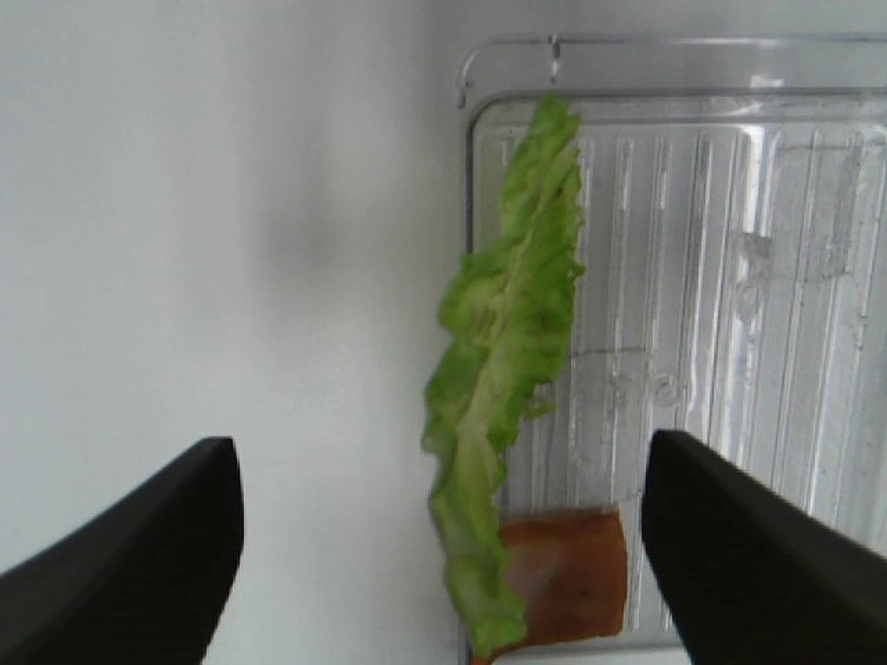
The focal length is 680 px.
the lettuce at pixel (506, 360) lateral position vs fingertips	right 2.0 centimeters
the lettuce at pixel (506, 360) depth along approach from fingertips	7.2 centimeters
